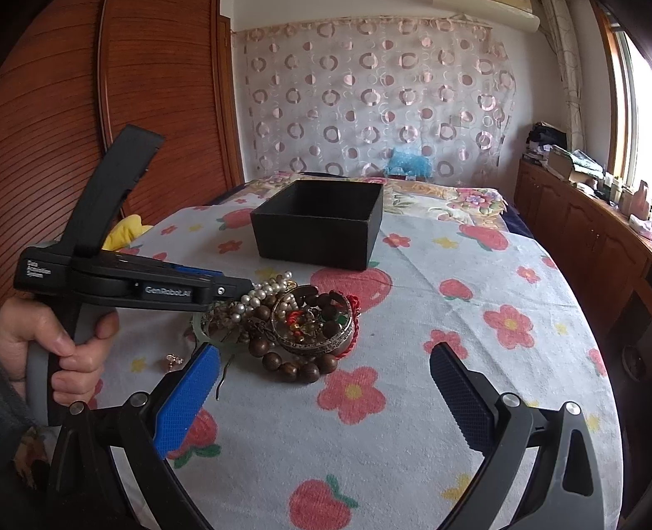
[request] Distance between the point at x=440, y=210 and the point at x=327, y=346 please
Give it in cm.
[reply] 110.3
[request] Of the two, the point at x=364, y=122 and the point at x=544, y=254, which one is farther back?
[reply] point at x=364, y=122
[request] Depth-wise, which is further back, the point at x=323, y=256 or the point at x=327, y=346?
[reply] point at x=323, y=256
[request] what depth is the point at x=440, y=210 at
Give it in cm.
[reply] 108.6
